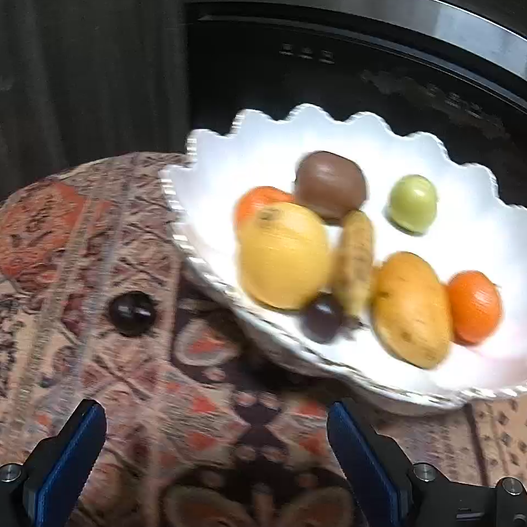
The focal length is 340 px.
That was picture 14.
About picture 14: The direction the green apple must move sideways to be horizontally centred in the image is left.
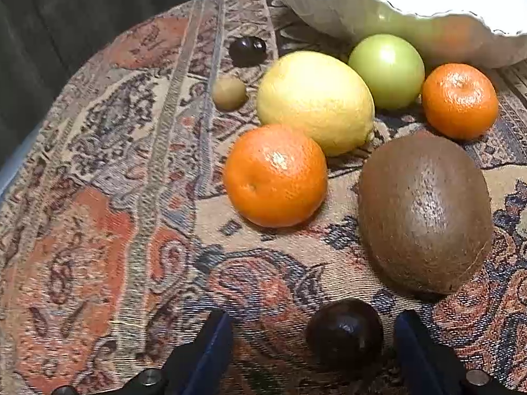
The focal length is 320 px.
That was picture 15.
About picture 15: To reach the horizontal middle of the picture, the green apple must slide left.
